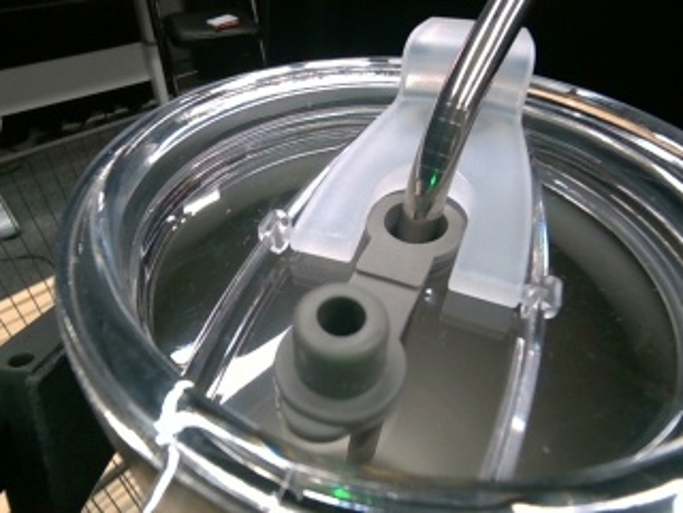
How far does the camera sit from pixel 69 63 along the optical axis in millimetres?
1789

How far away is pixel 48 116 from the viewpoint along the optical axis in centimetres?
197.2

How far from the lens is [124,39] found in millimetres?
1891

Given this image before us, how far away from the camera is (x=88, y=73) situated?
6.069ft

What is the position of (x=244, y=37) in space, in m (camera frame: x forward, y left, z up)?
(1.892, 0.399, 0.898)

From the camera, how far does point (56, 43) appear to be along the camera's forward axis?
5.723 ft

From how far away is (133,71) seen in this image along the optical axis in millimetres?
1951

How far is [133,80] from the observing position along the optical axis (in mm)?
1967

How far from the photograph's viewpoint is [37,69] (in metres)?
1.732

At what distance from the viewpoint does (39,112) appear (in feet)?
6.367

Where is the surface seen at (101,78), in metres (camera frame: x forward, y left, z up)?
(1.887, 0.989, 0.734)

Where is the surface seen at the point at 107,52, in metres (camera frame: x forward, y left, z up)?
(1.856, 0.947, 0.825)
